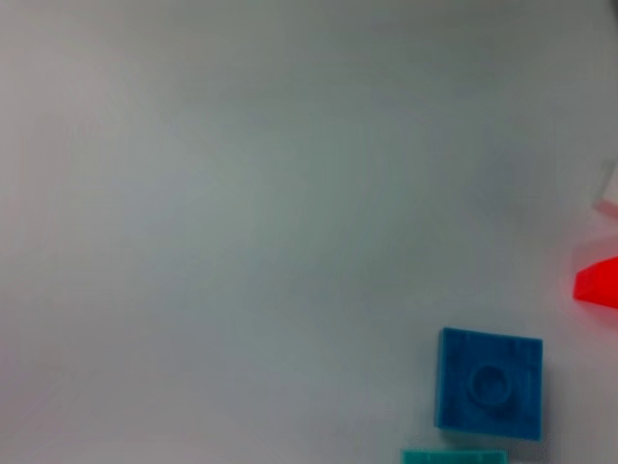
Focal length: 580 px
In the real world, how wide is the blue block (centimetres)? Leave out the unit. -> 3.4
